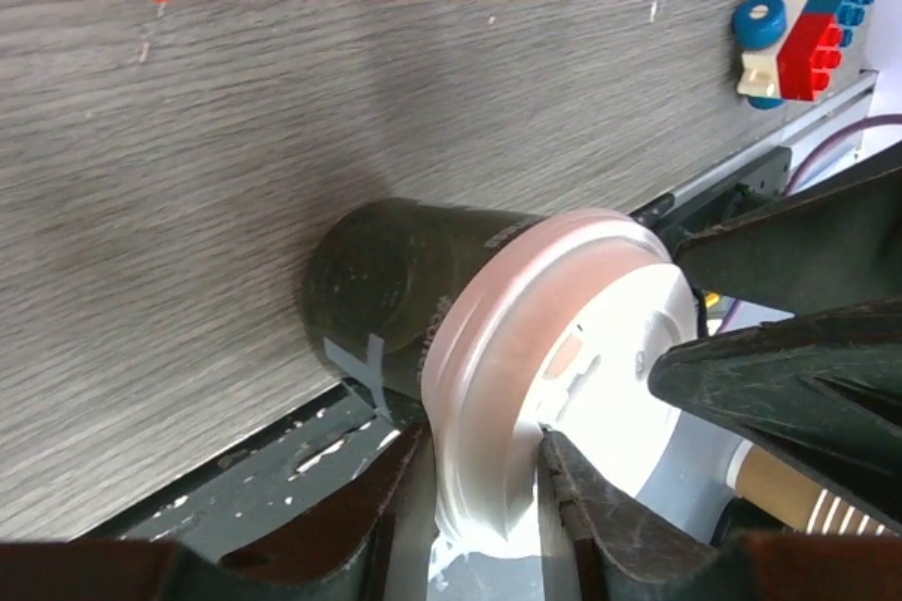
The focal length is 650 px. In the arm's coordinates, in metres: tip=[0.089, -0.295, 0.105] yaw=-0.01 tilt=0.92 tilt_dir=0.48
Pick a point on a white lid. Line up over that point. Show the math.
White lid: at (575, 308)
Where the gripper would land: (387, 390)
Gap right in the picture ≈ 0.011 m
Gap up in the picture ≈ 0.033 m
Picture right, in the arm's axes = (cos(yaw), sin(yaw)) = (cos(-0.01), sin(-0.01)) = (1.000, -0.010)
Picture up, in the arm's axes = (-sin(yaw), cos(yaw)) = (0.010, 1.000)
Move = gap right × picture right + gap up × picture up = 0.011 × (1.000, -0.010) + 0.033 × (0.010, 1.000) = (0.011, 0.033) m
New position = tip + move = (0.089, -0.295) + (0.011, 0.033) = (0.100, -0.262) m
Distance to move = √(0.011² + 0.033²) = 0.035 m
Lined up before moving (within 0.02 m)? 0.035 ≥ 0.02, so no
